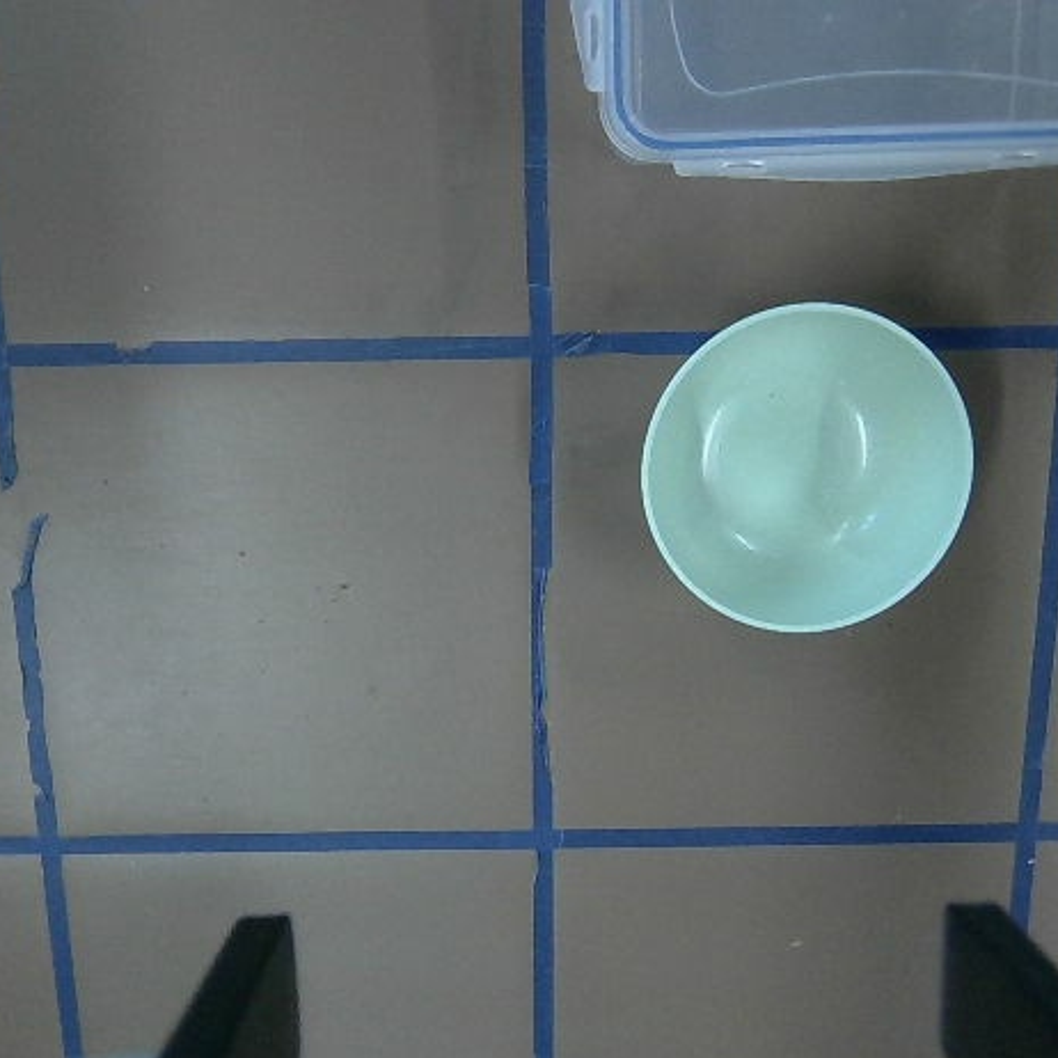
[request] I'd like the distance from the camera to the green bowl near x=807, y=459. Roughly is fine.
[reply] 0.48 m from the camera.
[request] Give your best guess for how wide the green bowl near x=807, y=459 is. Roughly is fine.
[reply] About 0.13 m across.
